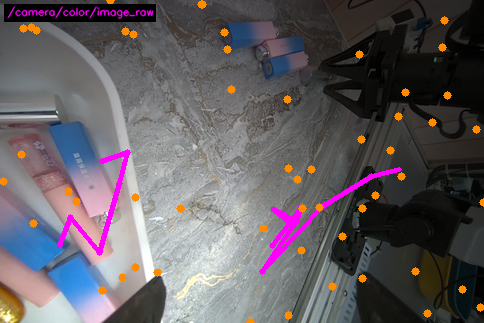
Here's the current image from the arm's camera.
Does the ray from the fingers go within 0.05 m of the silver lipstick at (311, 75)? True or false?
false

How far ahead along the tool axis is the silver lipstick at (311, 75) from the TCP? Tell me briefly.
The silver lipstick at (311, 75): 0.274 m.

